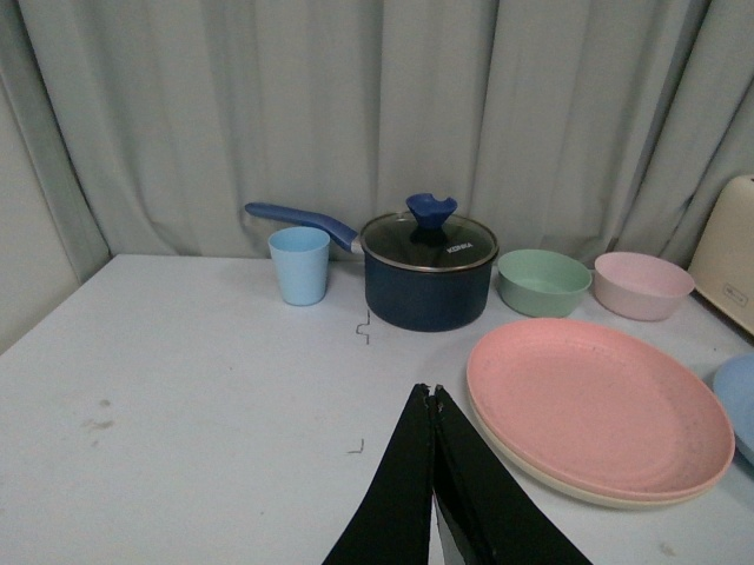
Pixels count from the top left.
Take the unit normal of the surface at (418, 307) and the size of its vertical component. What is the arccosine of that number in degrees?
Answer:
83
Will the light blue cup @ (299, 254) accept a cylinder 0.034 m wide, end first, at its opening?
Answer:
Yes.
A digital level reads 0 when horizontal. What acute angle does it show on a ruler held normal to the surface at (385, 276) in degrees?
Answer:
7
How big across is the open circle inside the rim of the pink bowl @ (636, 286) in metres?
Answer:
0.116
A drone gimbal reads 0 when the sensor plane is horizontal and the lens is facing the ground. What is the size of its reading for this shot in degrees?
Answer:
60
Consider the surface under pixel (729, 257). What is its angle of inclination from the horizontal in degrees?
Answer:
89
